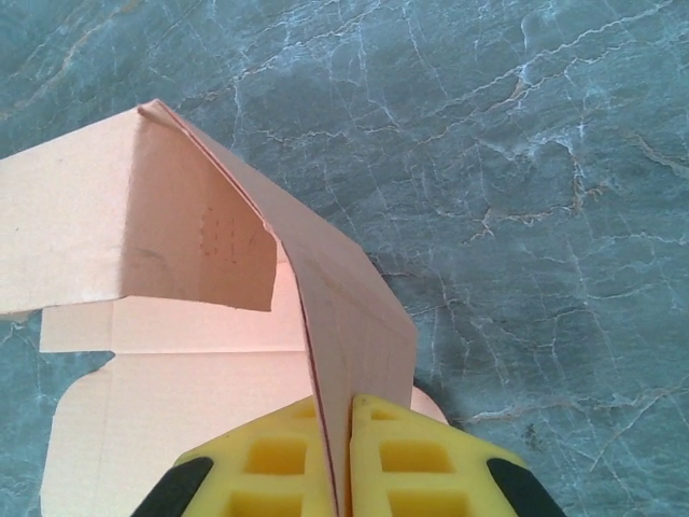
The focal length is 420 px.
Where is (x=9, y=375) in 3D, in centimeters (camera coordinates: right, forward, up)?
(-20.9, 25.7, -7.4)

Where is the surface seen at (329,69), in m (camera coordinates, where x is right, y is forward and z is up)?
(-0.009, 0.196, 0.087)

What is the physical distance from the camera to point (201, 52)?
9.18 inches

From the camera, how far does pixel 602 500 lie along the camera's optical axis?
5.01 inches

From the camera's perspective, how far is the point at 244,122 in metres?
0.212

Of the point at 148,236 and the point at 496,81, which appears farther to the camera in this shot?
the point at 496,81

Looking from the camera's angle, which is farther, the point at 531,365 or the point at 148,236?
the point at 531,365

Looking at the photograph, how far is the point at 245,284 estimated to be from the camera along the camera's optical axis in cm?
11.3

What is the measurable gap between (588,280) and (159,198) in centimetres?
13.1

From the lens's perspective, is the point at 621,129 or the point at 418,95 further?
the point at 418,95

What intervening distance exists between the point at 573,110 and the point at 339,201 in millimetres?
95

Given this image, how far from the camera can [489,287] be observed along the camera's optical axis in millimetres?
152

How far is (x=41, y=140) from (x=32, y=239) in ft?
0.815

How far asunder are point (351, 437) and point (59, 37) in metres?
0.356

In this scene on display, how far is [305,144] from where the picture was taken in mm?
194

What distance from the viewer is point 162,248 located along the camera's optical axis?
0.280 ft

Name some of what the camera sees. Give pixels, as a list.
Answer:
- paper box (345, 312)

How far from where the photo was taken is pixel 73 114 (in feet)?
0.898
